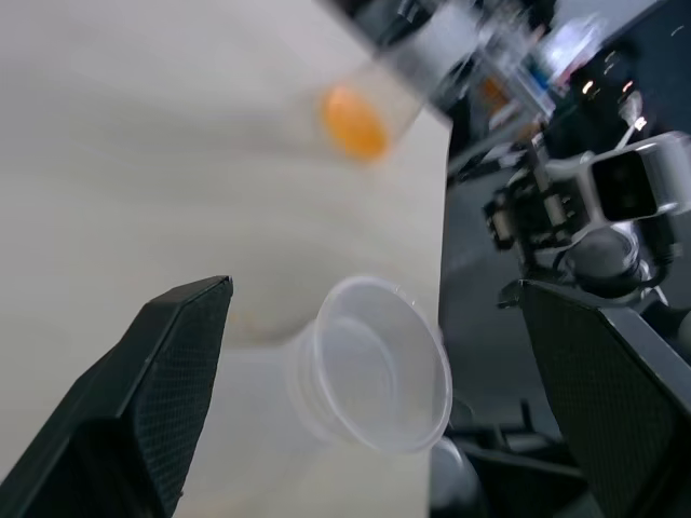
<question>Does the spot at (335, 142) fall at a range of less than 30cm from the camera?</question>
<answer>No</answer>
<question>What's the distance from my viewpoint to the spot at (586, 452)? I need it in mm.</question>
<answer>75mm</answer>
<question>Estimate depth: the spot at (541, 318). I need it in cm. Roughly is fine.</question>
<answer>9cm</answer>
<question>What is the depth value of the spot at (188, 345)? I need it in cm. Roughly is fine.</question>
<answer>7cm</answer>
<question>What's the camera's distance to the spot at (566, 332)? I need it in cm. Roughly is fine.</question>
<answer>8cm</answer>
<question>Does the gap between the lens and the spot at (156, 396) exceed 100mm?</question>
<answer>No</answer>
